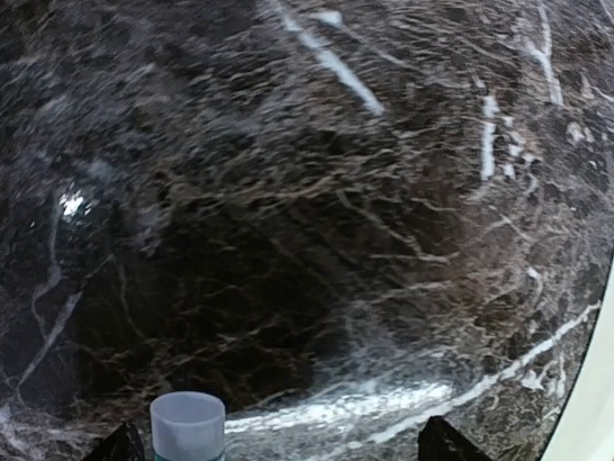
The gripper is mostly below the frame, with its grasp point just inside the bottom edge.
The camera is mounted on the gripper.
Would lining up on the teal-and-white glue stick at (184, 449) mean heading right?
No.
